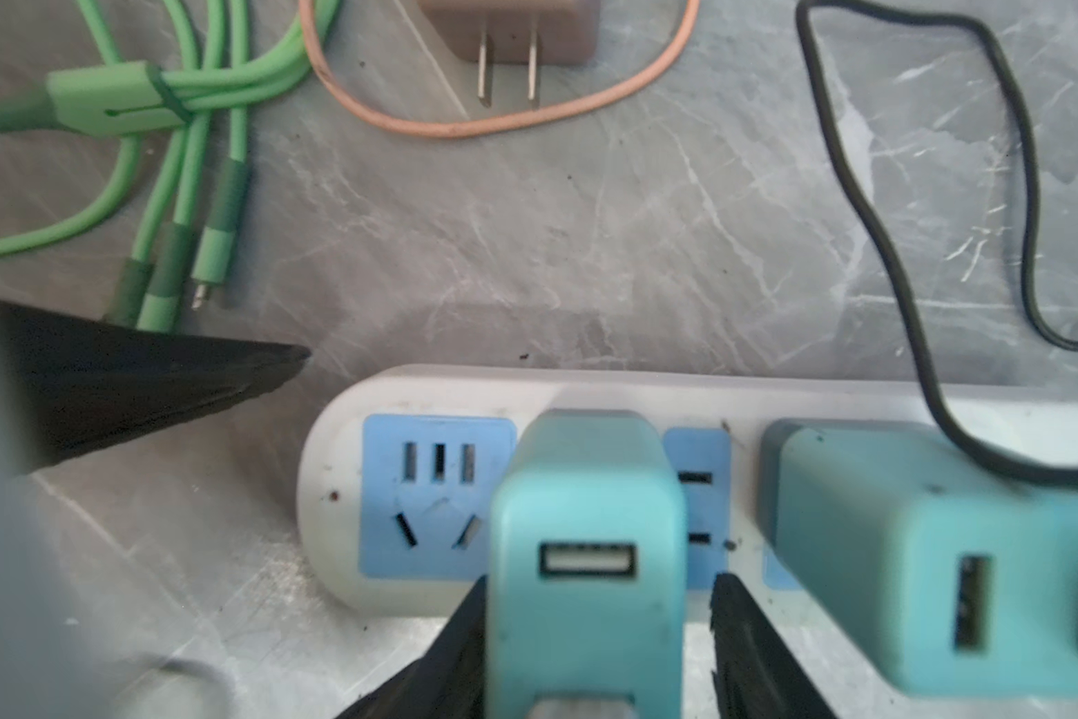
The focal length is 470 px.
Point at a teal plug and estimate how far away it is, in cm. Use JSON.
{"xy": [588, 514], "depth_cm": 5.9}
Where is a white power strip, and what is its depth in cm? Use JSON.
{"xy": [1067, 434], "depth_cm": 10.7}
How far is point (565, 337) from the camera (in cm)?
13.3
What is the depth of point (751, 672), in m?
0.072
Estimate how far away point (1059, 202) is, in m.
0.138
